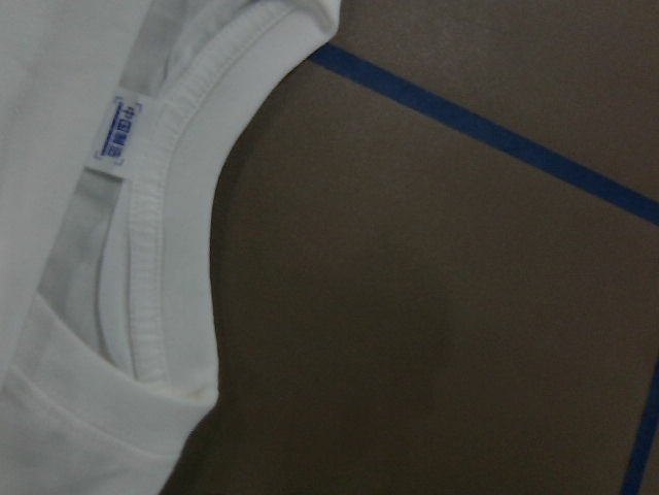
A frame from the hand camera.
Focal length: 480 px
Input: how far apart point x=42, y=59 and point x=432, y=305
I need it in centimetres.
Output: 16.5 centimeters
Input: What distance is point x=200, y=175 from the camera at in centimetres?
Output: 16.9 centimeters
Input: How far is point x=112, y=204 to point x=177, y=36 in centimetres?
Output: 6.4 centimeters
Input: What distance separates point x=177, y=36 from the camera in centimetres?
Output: 16.8 centimeters
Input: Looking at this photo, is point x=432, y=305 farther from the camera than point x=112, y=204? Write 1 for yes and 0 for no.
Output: 1
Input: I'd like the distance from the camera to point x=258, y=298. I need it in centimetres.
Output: 17.6 centimeters
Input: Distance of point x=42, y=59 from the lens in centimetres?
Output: 15.5 centimeters
